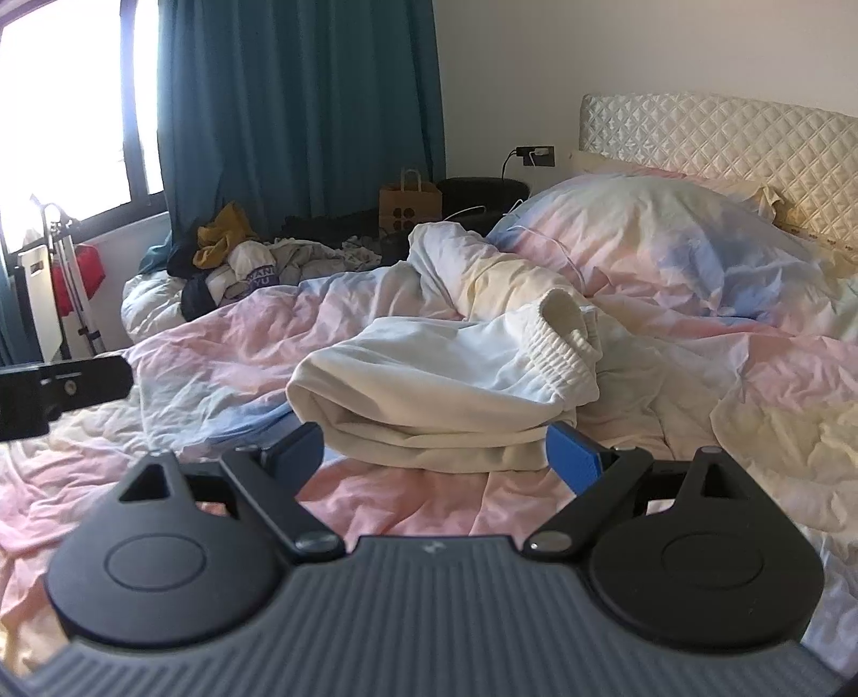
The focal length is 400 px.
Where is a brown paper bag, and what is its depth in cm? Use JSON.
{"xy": [403, 206], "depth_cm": 171.3}
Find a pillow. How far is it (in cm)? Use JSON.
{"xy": [755, 197], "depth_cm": 65.0}
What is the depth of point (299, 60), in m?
1.438
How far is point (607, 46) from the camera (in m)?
1.015
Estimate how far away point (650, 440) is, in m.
0.341
